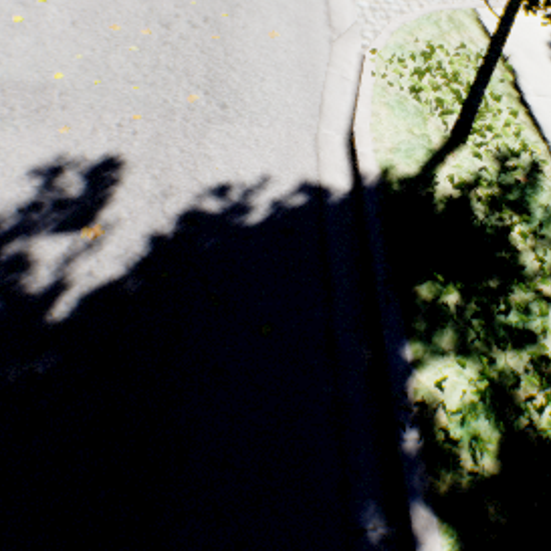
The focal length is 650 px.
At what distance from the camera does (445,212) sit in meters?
5.60

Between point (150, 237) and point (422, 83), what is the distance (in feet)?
10.8

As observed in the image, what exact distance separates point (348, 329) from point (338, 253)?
27.8 inches

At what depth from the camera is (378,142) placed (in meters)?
6.06

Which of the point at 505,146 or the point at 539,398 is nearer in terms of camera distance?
the point at 539,398

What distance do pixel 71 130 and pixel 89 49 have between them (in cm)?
117

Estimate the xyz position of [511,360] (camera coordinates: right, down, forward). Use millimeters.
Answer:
(1767, 628, 4792)

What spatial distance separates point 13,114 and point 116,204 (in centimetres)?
136

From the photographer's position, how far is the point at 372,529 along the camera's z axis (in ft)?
13.8

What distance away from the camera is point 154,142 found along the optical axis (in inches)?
232

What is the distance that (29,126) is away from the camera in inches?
230

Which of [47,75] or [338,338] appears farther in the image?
[47,75]

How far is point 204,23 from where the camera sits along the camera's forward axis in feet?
23.1

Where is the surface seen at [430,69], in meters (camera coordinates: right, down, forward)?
(1.73, -2.30, 6.82)

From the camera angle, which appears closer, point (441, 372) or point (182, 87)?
point (441, 372)

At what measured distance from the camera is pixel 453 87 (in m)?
6.72

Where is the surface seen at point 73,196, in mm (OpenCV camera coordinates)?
(-1524, -664, 5453)

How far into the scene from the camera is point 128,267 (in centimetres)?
512

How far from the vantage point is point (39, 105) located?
6.01 meters

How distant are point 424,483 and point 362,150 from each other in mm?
2982

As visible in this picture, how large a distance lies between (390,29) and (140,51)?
287 centimetres
